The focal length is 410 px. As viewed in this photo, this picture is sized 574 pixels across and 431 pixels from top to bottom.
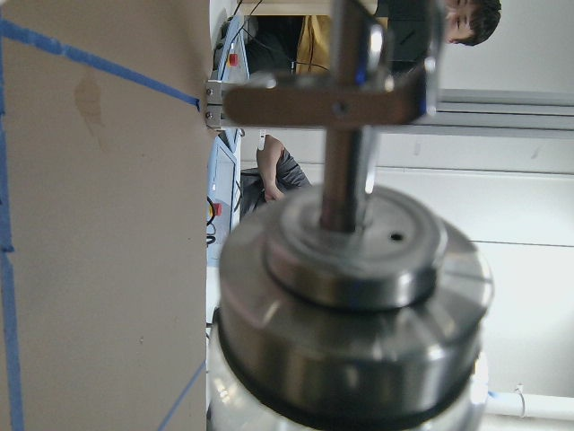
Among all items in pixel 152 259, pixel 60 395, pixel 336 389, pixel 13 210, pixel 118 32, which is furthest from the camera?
pixel 152 259

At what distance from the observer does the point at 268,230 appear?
155 millimetres

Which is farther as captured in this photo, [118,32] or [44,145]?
[118,32]

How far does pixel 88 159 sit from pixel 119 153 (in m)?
0.049

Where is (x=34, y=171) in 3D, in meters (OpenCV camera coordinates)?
(-0.165, -0.027, 0.270)

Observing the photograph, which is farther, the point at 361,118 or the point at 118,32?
the point at 118,32

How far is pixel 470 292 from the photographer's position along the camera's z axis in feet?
0.460

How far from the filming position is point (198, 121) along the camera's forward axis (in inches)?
22.75

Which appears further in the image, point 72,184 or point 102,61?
point 102,61

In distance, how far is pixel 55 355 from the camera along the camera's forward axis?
300 mm

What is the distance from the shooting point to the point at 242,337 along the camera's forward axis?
0.137 metres

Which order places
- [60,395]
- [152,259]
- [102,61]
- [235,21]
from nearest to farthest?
[60,395] → [102,61] → [152,259] → [235,21]

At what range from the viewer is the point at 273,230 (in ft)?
0.499

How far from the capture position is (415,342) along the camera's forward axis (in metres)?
0.123

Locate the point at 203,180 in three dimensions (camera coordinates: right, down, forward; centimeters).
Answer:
(-12.6, -4.9, 61.7)

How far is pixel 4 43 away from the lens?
0.785ft

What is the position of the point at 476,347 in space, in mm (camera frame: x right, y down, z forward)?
(62, 43, 136)

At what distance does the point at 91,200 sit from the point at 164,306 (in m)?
0.205

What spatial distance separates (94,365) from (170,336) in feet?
0.569

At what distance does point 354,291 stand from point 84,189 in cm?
27.2

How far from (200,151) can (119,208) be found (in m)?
0.229

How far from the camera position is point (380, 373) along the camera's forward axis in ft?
0.392

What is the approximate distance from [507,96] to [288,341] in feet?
1.818
